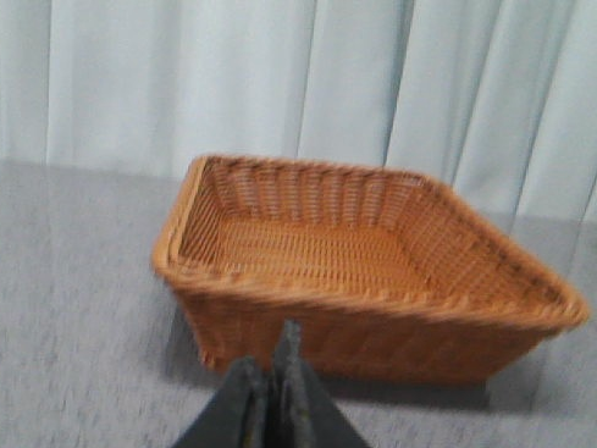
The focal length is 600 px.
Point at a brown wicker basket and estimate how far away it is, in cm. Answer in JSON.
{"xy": [250, 307], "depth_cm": 29.9}
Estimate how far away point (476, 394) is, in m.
0.354
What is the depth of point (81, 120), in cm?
74.3
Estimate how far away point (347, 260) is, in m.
0.515
